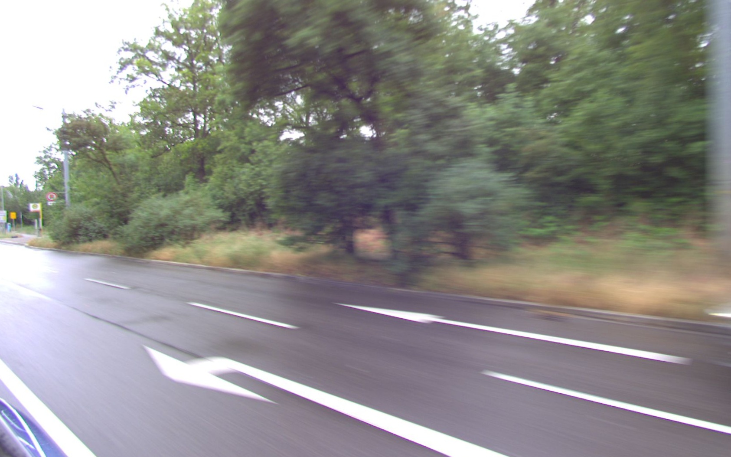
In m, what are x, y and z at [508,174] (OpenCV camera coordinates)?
(3.03, -1.12, 9.08)

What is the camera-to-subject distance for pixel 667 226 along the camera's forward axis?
38.9ft

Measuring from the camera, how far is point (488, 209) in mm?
8047

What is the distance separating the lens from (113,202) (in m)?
22.1

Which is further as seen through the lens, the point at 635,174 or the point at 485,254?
the point at 635,174

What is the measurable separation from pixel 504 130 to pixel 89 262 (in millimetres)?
17318

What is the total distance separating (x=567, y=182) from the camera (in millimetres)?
13906

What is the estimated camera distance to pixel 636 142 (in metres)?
12.2

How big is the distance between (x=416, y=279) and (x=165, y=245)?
12.4 m

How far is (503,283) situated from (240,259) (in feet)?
27.0

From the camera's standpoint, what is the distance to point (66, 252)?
2469cm

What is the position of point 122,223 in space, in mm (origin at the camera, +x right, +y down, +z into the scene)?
(-12061, -256, 21690)

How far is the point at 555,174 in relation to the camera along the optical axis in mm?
14079

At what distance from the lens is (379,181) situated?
10090 mm

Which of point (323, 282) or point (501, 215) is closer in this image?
point (501, 215)

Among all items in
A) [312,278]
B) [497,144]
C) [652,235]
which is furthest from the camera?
[497,144]

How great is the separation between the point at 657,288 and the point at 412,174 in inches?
174

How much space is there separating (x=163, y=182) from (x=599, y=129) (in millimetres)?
35487

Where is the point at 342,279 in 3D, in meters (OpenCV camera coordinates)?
(-0.53, 1.16, 10.13)

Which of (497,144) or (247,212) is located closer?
(497,144)

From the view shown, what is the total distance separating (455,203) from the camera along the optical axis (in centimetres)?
769

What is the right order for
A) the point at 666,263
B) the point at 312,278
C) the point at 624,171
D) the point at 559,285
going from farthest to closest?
the point at 624,171 → the point at 312,278 → the point at 666,263 → the point at 559,285

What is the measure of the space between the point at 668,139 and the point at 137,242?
1876cm
